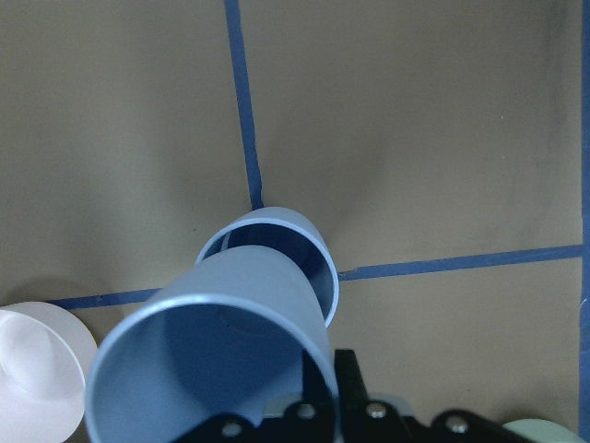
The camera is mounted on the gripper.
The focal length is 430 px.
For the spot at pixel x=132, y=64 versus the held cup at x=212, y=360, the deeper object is the spot at pixel x=132, y=64.
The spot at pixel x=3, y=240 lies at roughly three hundred forty-five millimetres from the camera.
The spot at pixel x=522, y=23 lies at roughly two hundred ninety-three millimetres from the camera.
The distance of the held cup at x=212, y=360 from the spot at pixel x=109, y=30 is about two hundred forty-five millimetres.
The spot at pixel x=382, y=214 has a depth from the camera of three hundred twenty-four millimetres.
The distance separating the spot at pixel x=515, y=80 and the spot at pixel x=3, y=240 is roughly four hundred ten millimetres.
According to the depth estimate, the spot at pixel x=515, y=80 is three hundred millimetres from the camera.
